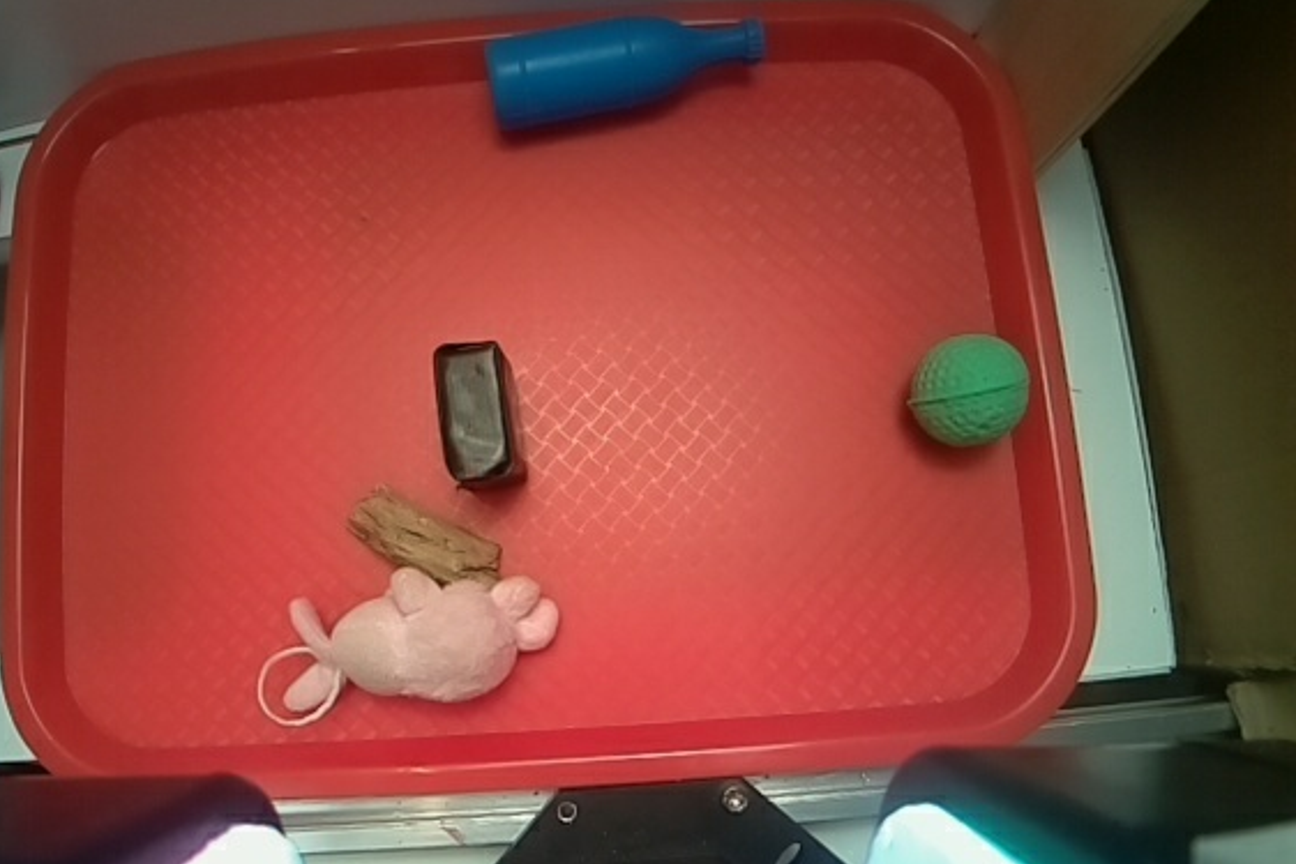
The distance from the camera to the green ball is 27.1 centimeters.
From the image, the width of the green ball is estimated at 4.2 centimeters.
